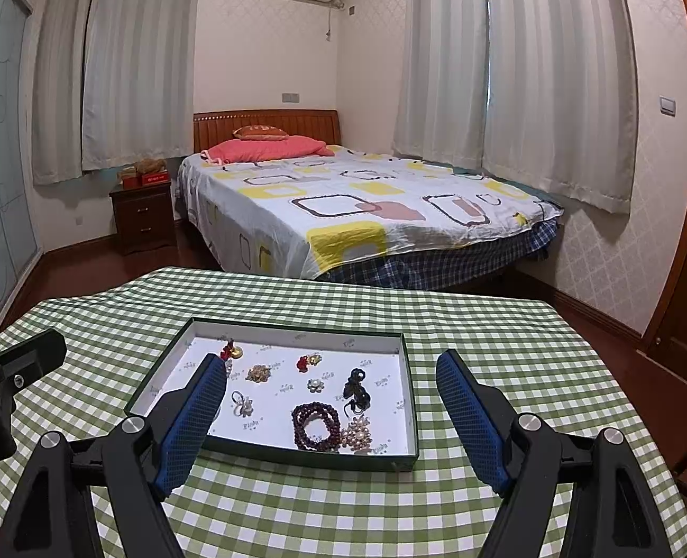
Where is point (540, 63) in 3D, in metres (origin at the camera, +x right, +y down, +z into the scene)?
(1.039, -1.107, 1.175)

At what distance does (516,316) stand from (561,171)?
3.970 feet

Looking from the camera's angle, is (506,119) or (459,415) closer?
(459,415)

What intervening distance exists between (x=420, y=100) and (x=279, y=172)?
45.81 inches

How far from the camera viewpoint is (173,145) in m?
2.085

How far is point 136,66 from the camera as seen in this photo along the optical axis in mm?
1636

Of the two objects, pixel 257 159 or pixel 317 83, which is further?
pixel 317 83

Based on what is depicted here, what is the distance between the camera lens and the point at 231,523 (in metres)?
0.227

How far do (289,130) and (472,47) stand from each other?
173.5cm

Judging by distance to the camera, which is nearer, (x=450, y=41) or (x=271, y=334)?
(x=271, y=334)

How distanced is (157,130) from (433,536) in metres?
2.657

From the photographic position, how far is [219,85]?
2203mm

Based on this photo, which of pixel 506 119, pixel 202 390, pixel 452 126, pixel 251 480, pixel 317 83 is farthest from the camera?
pixel 317 83

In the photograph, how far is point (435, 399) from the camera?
39.3cm

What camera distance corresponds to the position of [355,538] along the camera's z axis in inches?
8.90

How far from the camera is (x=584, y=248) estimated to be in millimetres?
1368

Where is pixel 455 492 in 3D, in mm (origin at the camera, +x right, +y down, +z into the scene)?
(117, 219, 267)

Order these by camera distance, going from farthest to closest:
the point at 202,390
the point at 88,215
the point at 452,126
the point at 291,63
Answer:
1. the point at 291,63
2. the point at 88,215
3. the point at 452,126
4. the point at 202,390

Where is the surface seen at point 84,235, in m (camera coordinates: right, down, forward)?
(-2.079, -0.345, 1.980)

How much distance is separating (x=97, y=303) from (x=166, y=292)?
0.545ft

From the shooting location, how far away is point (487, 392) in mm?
90

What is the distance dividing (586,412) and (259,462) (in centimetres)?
43.8

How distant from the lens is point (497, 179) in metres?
1.710
